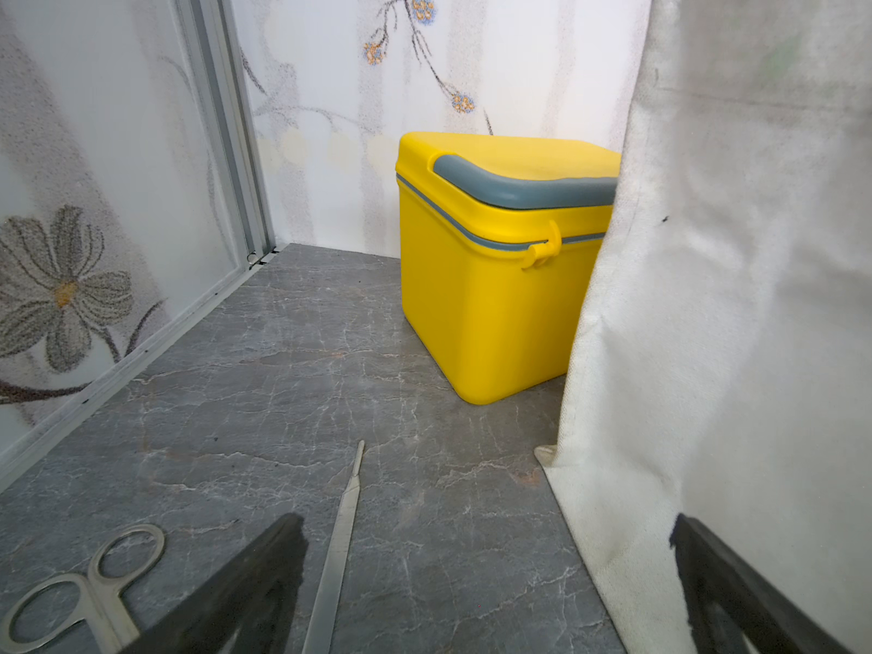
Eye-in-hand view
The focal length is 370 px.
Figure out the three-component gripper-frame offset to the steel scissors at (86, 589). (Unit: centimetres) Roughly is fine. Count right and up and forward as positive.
-17, -8, +3
